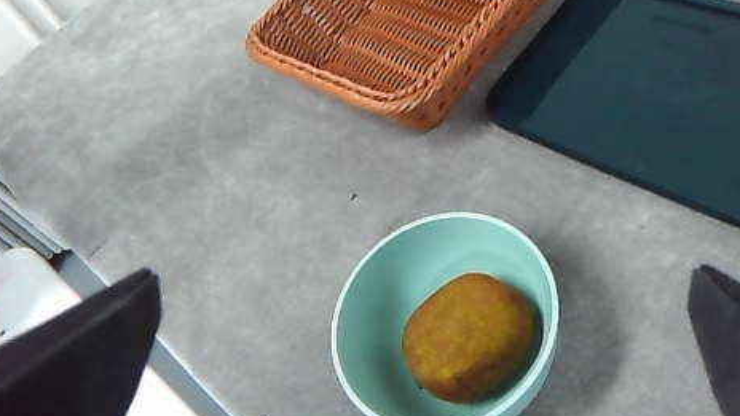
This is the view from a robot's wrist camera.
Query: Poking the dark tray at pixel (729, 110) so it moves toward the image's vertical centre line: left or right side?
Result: right
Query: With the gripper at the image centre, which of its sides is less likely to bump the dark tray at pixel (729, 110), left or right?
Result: left
